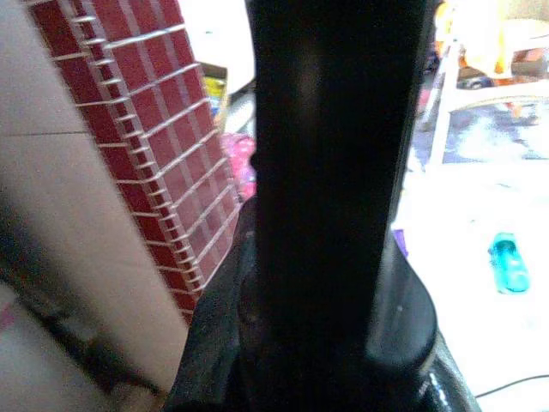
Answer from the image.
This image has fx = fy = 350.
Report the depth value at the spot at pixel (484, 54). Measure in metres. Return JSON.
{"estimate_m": 1.256}

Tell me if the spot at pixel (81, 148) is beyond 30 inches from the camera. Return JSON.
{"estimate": false}

